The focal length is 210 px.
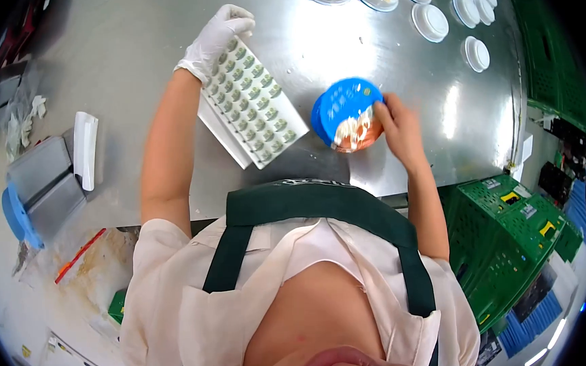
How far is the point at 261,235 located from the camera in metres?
0.22

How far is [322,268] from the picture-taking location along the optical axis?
0.18m

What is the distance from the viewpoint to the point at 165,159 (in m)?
0.24

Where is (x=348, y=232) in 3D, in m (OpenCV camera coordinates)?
(0.063, 0.056, 0.228)

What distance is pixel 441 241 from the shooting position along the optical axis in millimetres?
290

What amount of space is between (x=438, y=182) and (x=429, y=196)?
12.41 inches

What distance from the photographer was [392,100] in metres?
0.29

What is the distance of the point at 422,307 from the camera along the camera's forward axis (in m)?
0.15

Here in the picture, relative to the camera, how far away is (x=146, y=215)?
0.23 m

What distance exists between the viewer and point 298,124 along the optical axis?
0.29m

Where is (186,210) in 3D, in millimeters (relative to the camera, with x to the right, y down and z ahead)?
(-170, 44, 303)

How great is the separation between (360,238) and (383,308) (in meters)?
0.09

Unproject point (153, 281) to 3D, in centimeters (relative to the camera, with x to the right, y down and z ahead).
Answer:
(-13.5, 9.4, 15.2)

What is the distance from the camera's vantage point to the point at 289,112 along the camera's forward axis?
0.940ft
